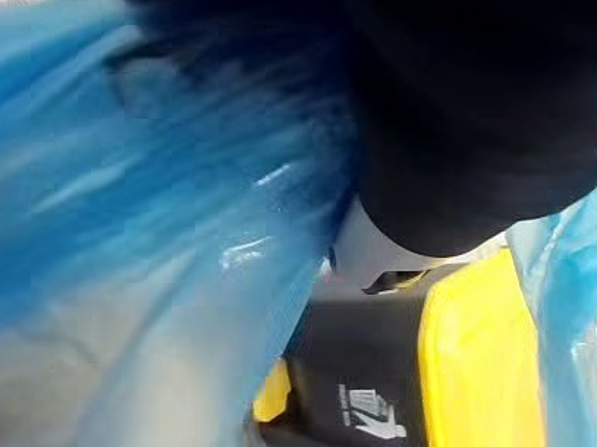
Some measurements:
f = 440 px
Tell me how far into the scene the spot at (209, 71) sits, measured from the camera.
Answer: 10.8 centimetres
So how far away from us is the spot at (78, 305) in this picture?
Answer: 12.8 centimetres
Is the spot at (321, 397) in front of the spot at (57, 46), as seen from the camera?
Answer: no
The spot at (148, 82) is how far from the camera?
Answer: 11.2 centimetres
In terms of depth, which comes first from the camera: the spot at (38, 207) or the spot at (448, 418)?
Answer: the spot at (38, 207)
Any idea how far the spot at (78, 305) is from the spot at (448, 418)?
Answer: 47.6 centimetres
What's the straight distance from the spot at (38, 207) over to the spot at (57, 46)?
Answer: 3.9 centimetres
